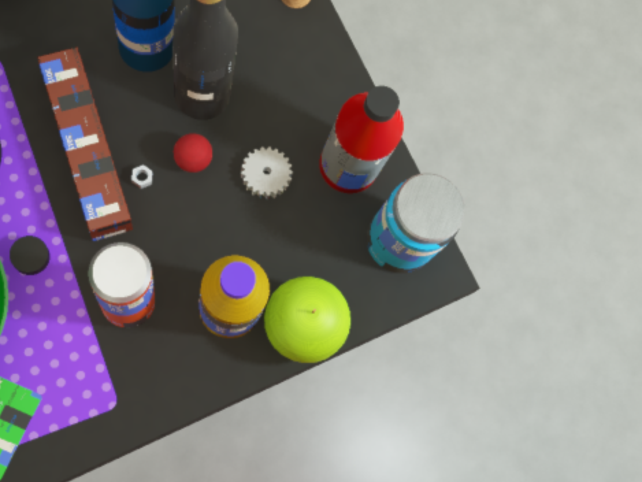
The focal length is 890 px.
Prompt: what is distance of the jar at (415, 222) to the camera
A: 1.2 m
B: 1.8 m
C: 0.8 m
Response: C

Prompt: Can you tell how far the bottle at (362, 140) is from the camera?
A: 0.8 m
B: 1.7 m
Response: A

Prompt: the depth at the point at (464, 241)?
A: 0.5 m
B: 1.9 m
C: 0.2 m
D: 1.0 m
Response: B

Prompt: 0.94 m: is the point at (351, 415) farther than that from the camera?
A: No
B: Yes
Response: B

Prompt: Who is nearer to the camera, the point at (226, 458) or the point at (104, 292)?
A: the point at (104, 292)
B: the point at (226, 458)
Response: A

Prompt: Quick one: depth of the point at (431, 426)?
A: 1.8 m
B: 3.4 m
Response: A

